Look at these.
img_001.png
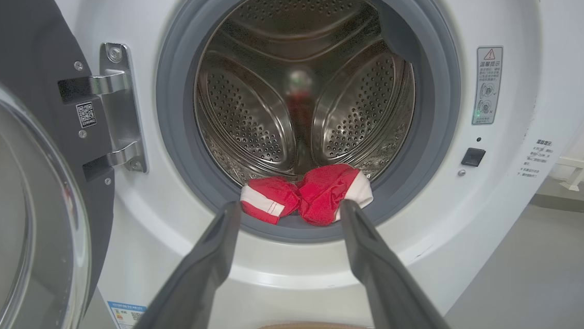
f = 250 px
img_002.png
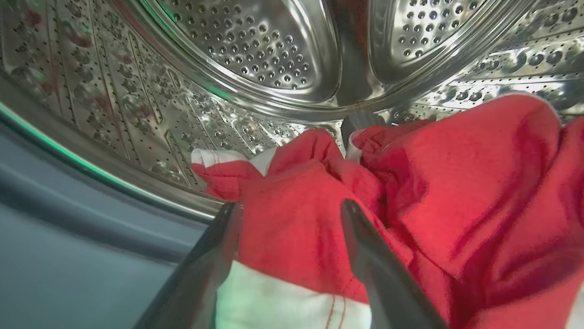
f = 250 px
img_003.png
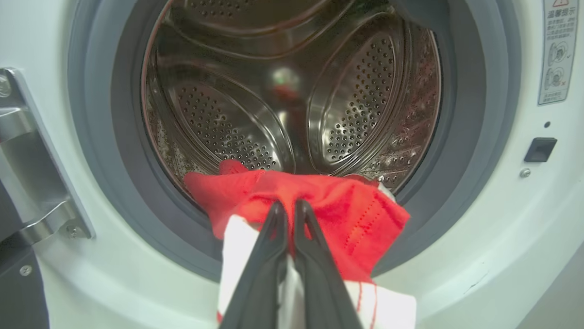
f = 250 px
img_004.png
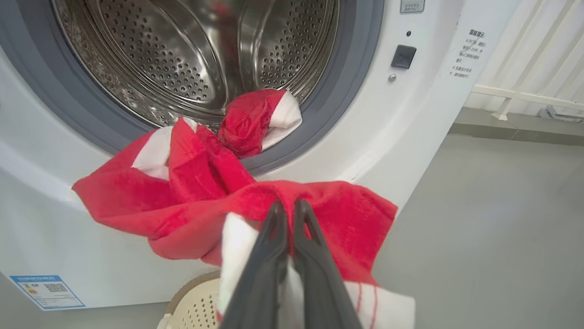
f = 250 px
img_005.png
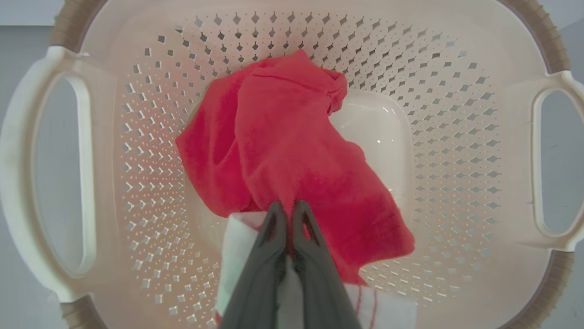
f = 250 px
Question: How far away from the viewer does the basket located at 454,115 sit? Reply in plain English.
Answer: I'd estimate 19.2 cm.

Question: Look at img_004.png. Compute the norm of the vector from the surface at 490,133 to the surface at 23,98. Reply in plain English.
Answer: 180.6 cm

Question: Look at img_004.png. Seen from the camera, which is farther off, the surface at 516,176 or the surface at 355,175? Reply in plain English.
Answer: Looks like the surface at 516,176.

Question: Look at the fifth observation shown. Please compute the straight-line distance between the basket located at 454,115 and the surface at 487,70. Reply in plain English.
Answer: Roughly 3.5 cm.

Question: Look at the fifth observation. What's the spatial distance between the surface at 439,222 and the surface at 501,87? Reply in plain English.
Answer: 10.3 cm or so.

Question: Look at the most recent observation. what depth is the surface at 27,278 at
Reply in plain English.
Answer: Estimated at 21.6 cm.

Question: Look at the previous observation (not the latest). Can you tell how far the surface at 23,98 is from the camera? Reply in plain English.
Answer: Roughly 22.6 cm from the viewpoint.

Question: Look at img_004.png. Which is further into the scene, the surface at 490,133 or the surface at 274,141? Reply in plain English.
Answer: It's the surface at 490,133.

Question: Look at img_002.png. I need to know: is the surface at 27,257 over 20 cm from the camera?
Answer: No

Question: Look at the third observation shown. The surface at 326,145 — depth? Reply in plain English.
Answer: Approximately 57.6 cm.

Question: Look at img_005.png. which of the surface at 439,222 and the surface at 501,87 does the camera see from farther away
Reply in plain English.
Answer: Farther: the surface at 439,222

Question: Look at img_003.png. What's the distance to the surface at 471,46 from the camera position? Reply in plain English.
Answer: 18.0 cm or so.

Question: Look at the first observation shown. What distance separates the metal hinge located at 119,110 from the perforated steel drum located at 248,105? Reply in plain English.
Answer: Approximately 40.6 cm.

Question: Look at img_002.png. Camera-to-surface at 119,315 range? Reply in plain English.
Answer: 10.7 cm, roughly.

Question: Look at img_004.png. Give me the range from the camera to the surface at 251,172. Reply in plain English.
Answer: The depth is 32.9 cm.

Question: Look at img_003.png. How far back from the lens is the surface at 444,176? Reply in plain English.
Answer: 23.8 cm.

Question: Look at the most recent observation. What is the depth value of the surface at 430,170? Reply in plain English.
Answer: 20.7 cm or so.

